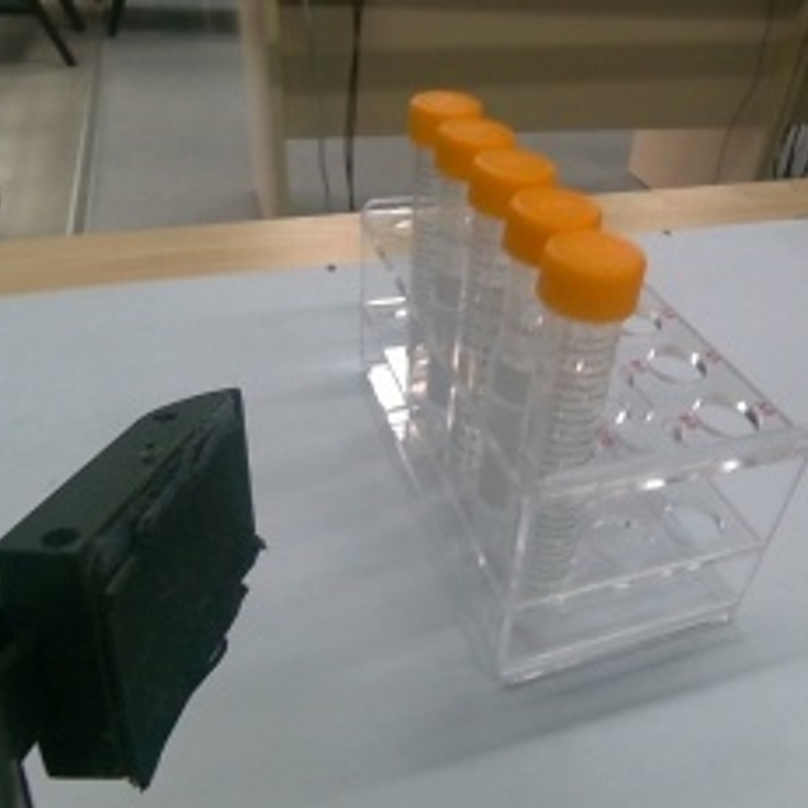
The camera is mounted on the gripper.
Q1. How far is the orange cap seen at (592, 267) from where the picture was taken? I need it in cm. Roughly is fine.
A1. 15 centimeters

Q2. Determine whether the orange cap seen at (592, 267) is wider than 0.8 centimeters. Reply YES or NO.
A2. YES

